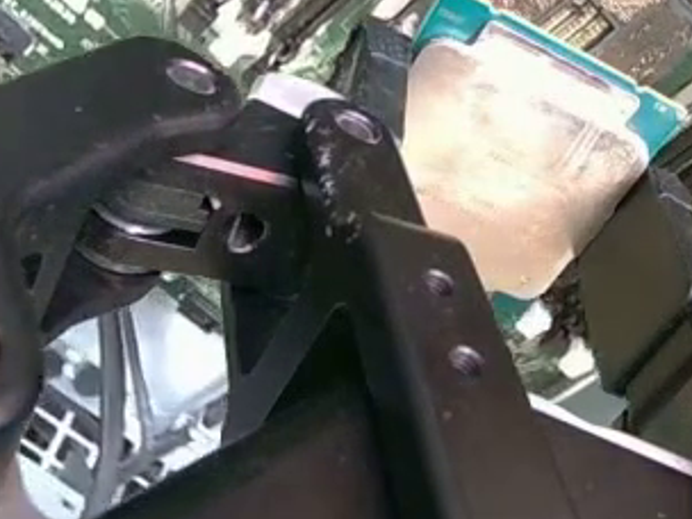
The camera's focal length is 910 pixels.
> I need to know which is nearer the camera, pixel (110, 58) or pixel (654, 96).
That would be pixel (110, 58).
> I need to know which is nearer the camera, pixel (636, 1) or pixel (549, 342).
That would be pixel (636, 1).
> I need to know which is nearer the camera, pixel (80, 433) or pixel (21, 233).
That would be pixel (21, 233).
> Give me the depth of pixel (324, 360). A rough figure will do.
Roughly 93 mm from the viewpoint.
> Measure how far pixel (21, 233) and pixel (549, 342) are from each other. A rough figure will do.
Close to 201 mm.
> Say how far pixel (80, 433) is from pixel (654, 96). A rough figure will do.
The distance is about 240 mm.
